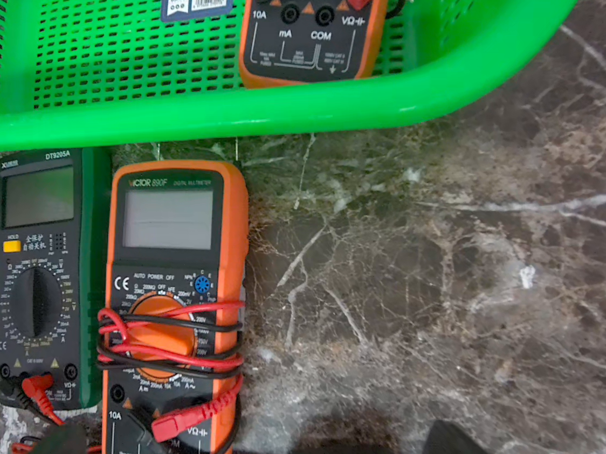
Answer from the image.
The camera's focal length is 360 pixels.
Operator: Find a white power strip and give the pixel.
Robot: White power strip not visible.
